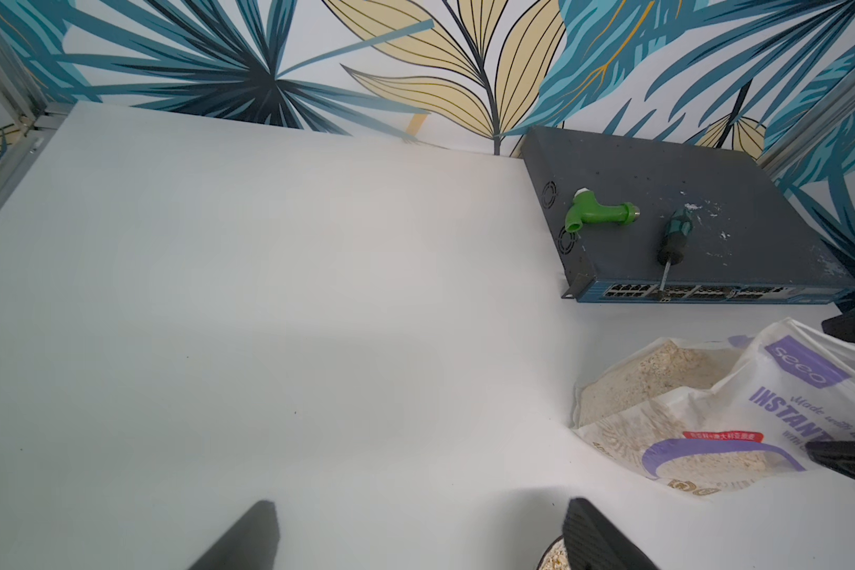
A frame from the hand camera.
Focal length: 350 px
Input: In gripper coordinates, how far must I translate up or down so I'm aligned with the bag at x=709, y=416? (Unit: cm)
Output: down: 8.0 cm
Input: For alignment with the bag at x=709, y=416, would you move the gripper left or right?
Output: right
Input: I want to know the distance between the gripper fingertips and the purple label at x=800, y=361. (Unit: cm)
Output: about 24.8 cm
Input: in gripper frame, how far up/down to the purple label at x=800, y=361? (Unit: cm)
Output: down: 2.8 cm
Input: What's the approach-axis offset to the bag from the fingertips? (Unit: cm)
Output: about 12.3 cm
